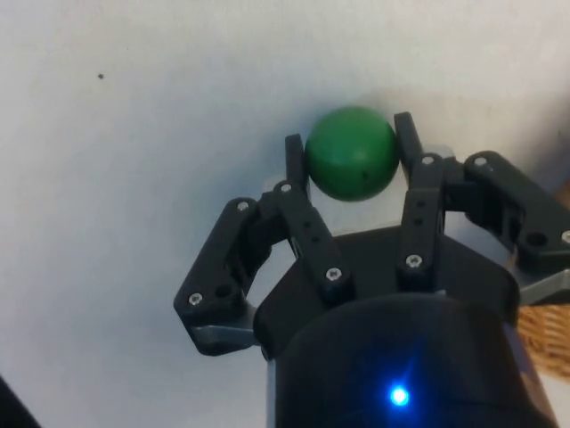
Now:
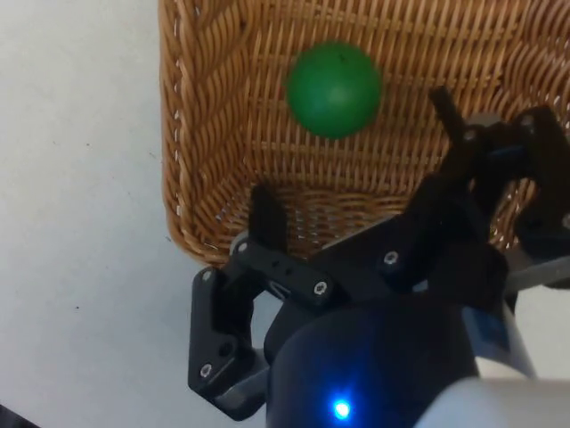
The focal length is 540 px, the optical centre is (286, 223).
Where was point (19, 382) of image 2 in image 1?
[65, 383]
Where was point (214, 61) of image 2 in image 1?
out of view
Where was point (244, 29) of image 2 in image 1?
out of view
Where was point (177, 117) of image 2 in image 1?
out of view
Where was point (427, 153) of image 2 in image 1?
out of view
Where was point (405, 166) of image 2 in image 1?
out of view
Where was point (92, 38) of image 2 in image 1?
[478, 78]
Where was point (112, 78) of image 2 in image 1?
[462, 121]
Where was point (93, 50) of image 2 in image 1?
[469, 88]
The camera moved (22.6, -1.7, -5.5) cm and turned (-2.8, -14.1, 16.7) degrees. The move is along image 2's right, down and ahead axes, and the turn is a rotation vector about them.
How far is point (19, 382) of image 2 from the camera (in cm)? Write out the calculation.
Match in image 1: (65, 383)
Lens distortion: small
With the camera's turn undone = (65, 383) rotated by (2.8, 14.1, -16.7) degrees = (255, 381)
Parallax in x = 255 - 19 = 236 px
Pixels from centre = 255 - 286 = -31 px
Depth = (focal length * move right - pixels from centre * move ahead) / parallax = (540 * 22.6 - (-31) * (-5.5)) / 236 = (12204 - 170.5) / 236 = 12033.5 / 236 = 51.0 cm
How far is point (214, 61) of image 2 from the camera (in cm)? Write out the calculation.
Match in image 1: out of view, so can't triangulate
Estimated depth ~ 24.4 cm
